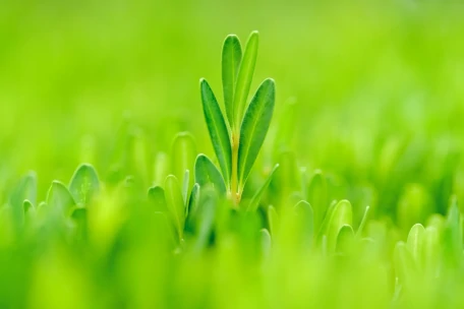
(1) In the real world, how long is the plant stem? In inches, please.
Solution: 0.6 inches
(2) How long do you think the young sprout located at (239, 115) is? In inches, please.
Solution: 1.3 inches
(3) Find the distance between the plant stem and the camera. In inches, please.
Solution: 9.4 inches
(4) Looking at the picture, what's the actual width of the young sprout located at (239, 115)? In inches, please.
Solution: 0.5 inches
(5) Tell me the distance from the camera to the young sprout located at (239, 115). In inches, please.
Solution: 9.5 inches
